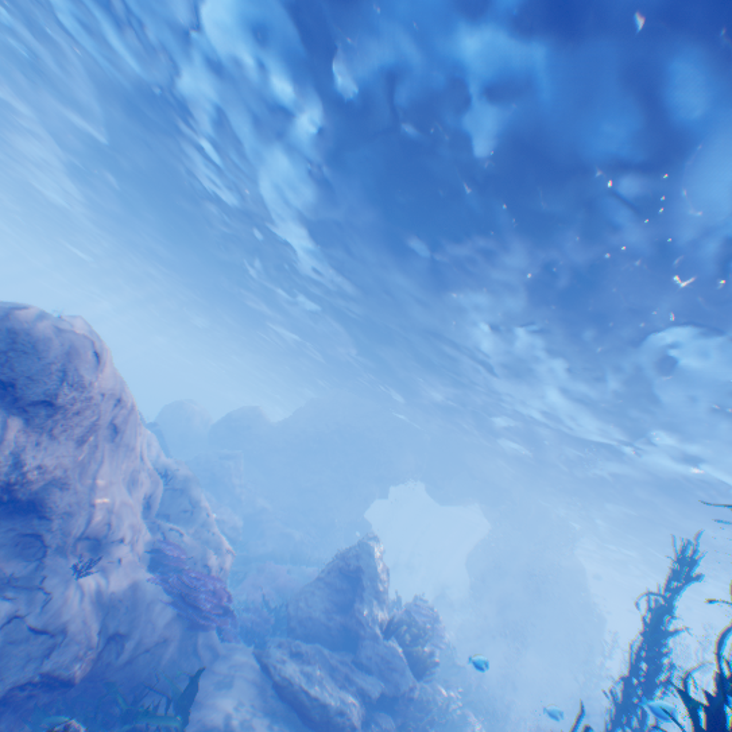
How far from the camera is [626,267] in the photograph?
10.2 meters

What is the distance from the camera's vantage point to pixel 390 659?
1054 cm

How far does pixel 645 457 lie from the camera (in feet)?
59.1

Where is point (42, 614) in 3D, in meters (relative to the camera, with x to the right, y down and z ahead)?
(-5.31, 4.08, 6.73)

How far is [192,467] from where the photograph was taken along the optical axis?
78.1 ft

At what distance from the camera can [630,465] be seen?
19.4 metres

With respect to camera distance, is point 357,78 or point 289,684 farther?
point 357,78

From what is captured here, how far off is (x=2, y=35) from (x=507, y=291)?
18.1 metres

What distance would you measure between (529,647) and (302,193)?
1237 inches

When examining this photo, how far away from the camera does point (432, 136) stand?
975 centimetres

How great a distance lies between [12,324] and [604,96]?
34.0 feet

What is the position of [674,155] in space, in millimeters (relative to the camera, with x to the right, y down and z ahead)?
(5279, -3572, 7745)

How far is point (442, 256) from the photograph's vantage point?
1312cm

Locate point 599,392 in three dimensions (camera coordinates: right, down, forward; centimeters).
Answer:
(822, 100, 1542)

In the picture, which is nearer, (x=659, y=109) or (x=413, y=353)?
(x=659, y=109)

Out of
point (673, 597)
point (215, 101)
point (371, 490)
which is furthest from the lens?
point (673, 597)

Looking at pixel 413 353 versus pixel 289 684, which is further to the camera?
pixel 413 353

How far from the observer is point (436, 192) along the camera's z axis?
36.3 ft

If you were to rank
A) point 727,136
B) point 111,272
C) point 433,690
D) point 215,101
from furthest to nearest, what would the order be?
point 111,272 > point 433,690 > point 215,101 > point 727,136

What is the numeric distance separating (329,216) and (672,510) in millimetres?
21634

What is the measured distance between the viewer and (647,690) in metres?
7.66

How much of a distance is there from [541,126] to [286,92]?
19.7ft

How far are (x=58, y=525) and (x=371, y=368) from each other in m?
18.6
